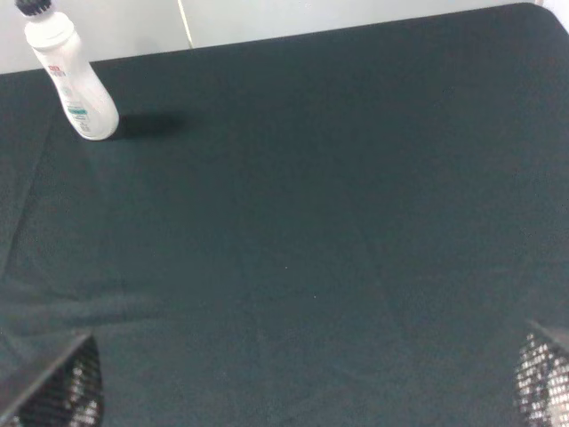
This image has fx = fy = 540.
[request] At what distance from the camera does pixel (178,37) appear? In metres, please. Answer in JSON.
[reply] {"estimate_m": 0.653}
[request] what is distance of pixel (359,147) to the camera
In metres, please. Answer in JSON.
[reply] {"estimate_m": 0.532}
[request] Estimate the depth separation of pixel (147,243) relative to pixel (469,383). In metres, please. Answer in JSON.
[reply] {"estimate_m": 0.092}
[request] Is pixel (444,257) further away from the camera than pixel (447,14)? Answer in JSON.
[reply] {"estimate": false}
[request] Please tell me the depth of pixel (14,90) as seen from the camera. In metres, please. Answer in JSON.
[reply] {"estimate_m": 0.620}
